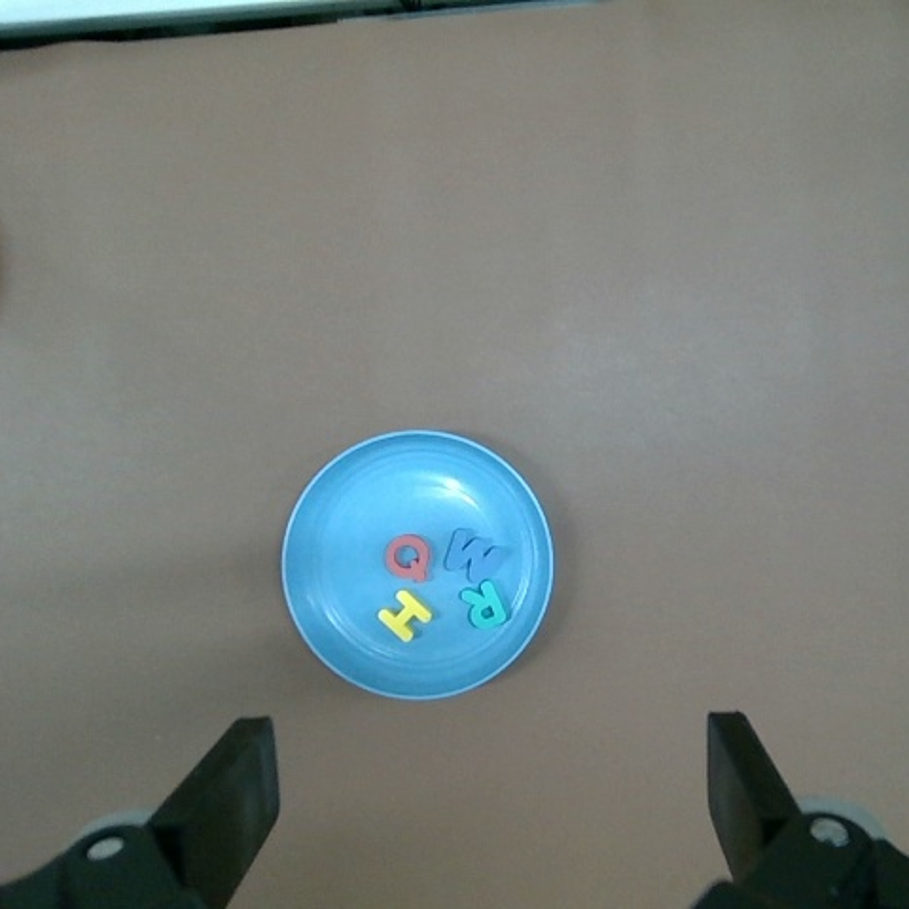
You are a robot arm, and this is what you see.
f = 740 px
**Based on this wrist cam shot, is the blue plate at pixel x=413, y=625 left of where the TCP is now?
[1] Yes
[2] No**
1

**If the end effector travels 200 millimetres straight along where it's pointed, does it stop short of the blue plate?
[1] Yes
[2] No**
1

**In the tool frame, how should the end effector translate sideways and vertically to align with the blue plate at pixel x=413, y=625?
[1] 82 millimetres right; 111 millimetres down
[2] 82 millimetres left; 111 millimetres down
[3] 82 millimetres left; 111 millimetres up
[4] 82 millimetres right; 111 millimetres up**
2

